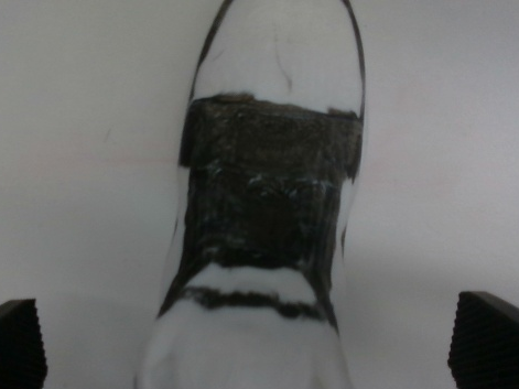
In the eye-in-hand camera, the up/down gap between the gripper's aim and the shoe near (263, 188) is 3.5cm up.
Counting only the direction the gripper points, the shoe near (263, 188) is ahead of the jaw tips by 0.6cm.
